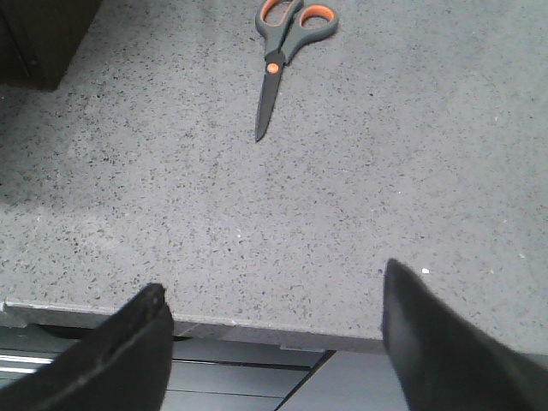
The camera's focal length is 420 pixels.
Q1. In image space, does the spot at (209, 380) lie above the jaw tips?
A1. No.

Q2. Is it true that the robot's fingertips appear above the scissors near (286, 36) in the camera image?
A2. No.

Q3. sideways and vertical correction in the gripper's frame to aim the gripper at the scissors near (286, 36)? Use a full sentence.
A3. The in-plane displacement from the gripper axis to the scissors near (286, 36) amounts to 0.9 centimeters to the right and 7.1 centimeters up.

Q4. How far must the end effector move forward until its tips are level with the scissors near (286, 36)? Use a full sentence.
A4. Along the gripper's pointing direction, the scissors near (286, 36) lie ahead of the fingertips by 33.4 centimeters.

